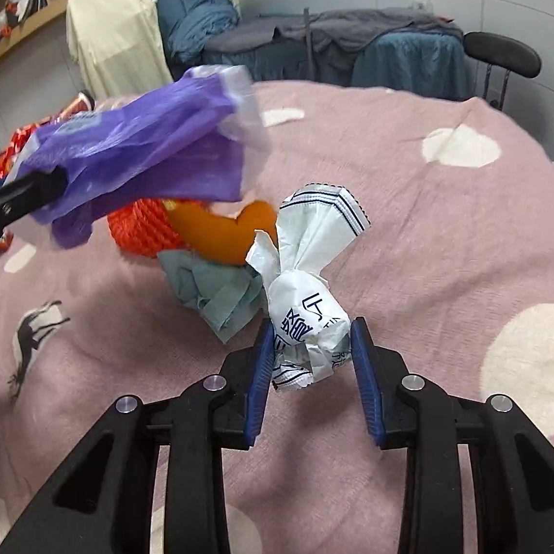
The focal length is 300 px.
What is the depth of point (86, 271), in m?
0.20
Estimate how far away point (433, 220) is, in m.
0.17
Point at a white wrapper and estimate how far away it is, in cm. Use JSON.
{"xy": [320, 219], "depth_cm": 11.8}
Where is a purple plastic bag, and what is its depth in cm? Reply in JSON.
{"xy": [161, 145], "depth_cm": 10.2}
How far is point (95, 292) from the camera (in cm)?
18.0
